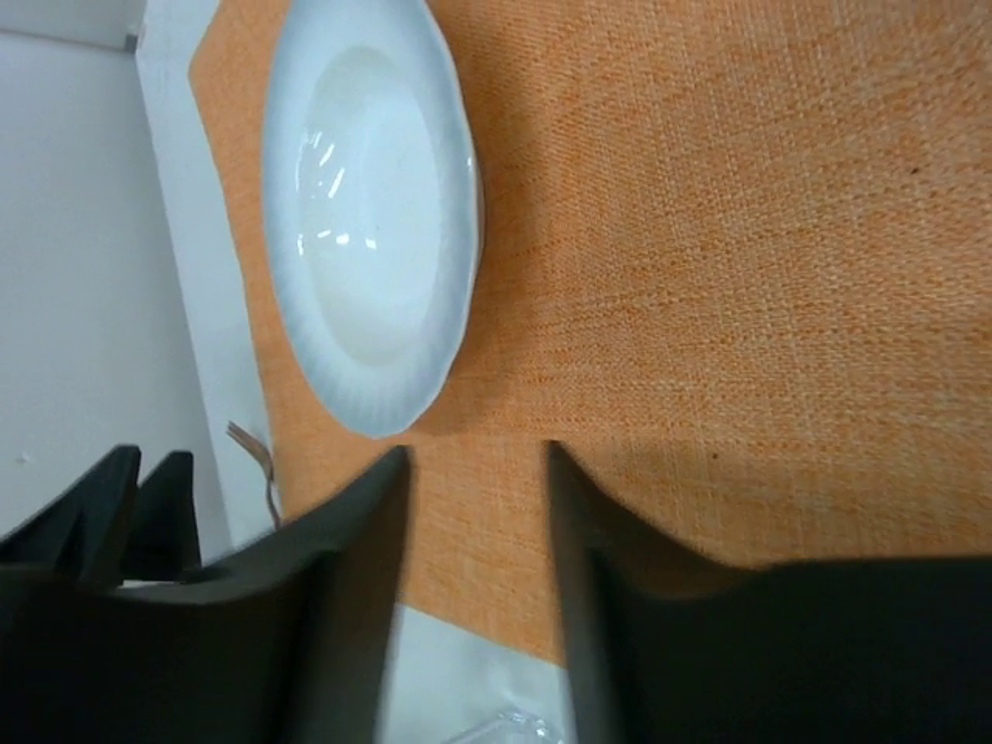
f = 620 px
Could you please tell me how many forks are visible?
Just one
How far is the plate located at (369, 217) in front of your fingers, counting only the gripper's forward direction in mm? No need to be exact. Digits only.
159
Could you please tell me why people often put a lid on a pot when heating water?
A lid keeps heat in, so the water boils sooner.
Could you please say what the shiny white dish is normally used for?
It is normally used for holding or serving food.
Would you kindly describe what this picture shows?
A shiny white dish rests on a woven orange cloth over a white surface, with a fork near the cloth's edge and dark gripper fingers in the foreground.
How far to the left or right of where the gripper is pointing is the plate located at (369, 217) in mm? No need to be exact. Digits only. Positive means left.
+54
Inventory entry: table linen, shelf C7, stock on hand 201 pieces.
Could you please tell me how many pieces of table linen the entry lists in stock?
201 pieces
